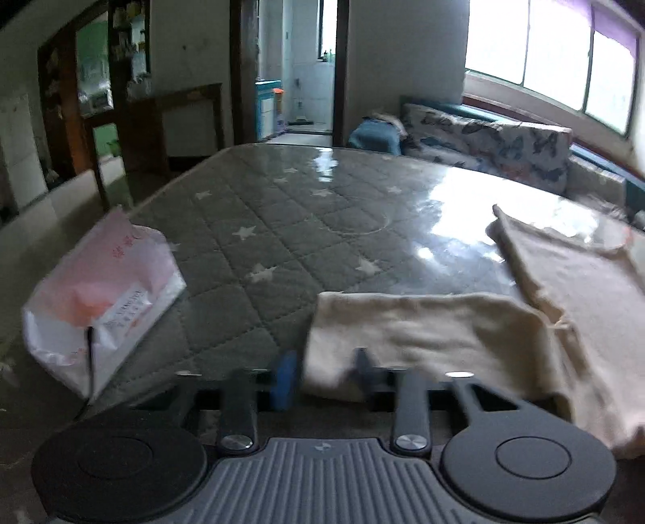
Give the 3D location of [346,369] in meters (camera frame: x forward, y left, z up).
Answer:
(0.165, -0.012, -0.048)

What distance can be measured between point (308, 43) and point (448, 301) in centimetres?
448.0

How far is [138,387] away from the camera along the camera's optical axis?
6.16 inches

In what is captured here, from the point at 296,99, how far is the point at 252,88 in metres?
2.167

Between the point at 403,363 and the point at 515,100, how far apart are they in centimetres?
275.3

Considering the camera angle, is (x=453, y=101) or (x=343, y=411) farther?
(x=453, y=101)

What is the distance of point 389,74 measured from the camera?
156.8 centimetres

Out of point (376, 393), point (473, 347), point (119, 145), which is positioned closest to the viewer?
point (376, 393)

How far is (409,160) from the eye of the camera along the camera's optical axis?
519 millimetres

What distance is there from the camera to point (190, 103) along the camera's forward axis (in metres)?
1.587

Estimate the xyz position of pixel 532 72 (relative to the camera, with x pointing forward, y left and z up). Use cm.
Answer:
(167.6, -184.3, 188.1)

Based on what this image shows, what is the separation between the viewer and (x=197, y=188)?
39.5 centimetres

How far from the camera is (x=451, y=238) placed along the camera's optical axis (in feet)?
1.010

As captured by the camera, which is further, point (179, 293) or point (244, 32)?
point (244, 32)

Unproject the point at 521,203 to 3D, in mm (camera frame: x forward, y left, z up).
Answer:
(415, -329, 136)

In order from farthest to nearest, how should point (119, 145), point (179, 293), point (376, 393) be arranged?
point (119, 145), point (179, 293), point (376, 393)

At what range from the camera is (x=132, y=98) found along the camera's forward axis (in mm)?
1558

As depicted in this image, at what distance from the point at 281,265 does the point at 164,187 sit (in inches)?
11.40

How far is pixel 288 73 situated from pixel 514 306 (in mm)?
4481

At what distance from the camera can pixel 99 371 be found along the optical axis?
0.145m

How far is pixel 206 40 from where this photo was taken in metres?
1.588

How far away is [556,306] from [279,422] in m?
0.244

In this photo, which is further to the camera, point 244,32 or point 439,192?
point 244,32
